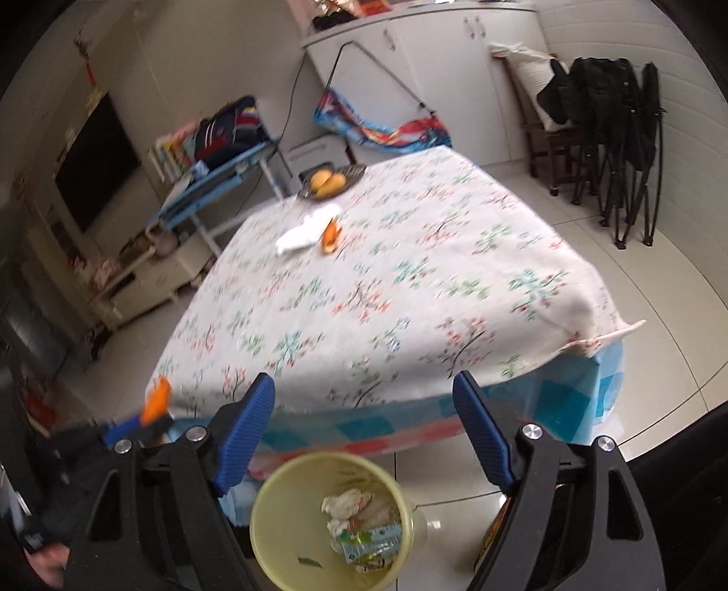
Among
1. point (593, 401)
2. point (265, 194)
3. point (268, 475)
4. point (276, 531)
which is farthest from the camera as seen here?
point (265, 194)

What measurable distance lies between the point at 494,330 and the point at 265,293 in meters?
0.25

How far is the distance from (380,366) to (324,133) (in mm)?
1470

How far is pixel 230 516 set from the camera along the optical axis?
288 mm

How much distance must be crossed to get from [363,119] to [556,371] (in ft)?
4.18

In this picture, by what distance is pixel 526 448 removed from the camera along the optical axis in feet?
0.20

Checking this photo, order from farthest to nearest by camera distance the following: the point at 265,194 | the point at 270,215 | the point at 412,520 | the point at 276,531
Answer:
the point at 265,194
the point at 270,215
the point at 276,531
the point at 412,520

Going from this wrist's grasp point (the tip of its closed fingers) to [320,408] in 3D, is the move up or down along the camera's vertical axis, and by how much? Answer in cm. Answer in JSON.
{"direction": "down", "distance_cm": 5.0}

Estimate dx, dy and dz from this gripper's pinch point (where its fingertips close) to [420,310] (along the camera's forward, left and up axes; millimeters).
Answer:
(76, -41, 33)

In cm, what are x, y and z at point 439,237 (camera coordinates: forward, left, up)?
(26.9, -7.6, 6.7)

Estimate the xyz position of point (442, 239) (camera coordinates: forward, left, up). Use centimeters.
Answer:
(26.5, -7.8, 6.5)

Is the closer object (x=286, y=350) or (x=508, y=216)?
(x=286, y=350)

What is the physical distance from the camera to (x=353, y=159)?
1.24m

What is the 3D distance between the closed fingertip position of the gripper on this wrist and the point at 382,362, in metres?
0.07

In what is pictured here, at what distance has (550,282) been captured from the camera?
170mm

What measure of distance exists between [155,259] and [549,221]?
2.18m

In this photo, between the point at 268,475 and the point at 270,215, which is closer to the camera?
the point at 268,475

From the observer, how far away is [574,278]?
0.17 metres

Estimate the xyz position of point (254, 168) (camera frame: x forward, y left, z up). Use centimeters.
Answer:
(116.9, 53.4, 66.4)

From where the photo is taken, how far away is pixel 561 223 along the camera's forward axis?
850 millimetres

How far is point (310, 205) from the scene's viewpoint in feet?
1.65

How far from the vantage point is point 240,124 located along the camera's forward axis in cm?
95.4

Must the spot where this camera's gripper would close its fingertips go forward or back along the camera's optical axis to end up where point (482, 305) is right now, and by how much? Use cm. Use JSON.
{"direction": "forward", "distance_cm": 5.4}

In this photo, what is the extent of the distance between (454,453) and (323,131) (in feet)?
5.06

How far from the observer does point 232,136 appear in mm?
947

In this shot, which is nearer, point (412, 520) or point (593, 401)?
point (593, 401)

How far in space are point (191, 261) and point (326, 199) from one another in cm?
141.4
